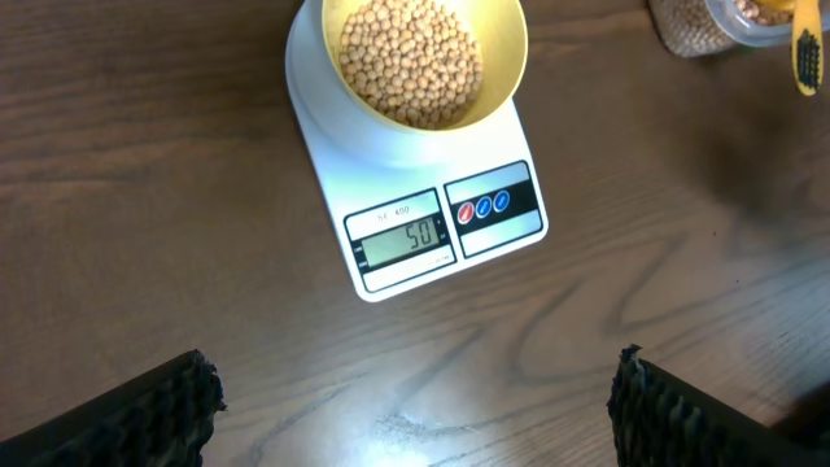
What's the planar correction from the current tool axis to the pale yellow bowl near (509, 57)?
Right by 5.6 centimeters and up by 5.6 centimeters
Does the white scale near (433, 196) lie left or right of the jaws?
Right
Need the left-right offset of the display wrt the fingertips.
Left by 0.5 centimeters
